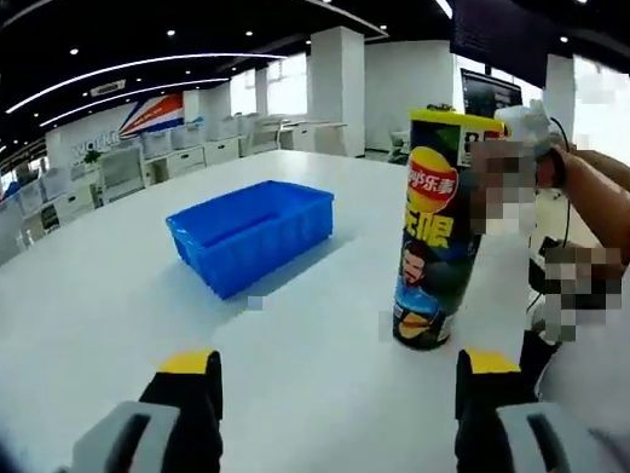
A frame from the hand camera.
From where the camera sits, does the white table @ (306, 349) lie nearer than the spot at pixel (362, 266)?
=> Yep
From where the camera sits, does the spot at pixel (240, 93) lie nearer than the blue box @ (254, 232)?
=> Nope
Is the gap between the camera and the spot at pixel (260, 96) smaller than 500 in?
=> Yep
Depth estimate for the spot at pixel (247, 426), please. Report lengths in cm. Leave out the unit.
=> 15.9
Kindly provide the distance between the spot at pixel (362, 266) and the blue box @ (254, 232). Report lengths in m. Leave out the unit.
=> 0.154
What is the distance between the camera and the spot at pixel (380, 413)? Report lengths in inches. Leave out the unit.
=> 6.5
